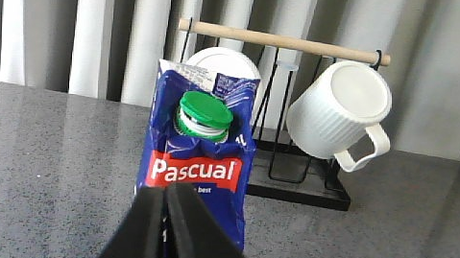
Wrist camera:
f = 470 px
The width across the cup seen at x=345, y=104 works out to 0.11 m.
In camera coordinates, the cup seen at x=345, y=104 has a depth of 0.48 m.
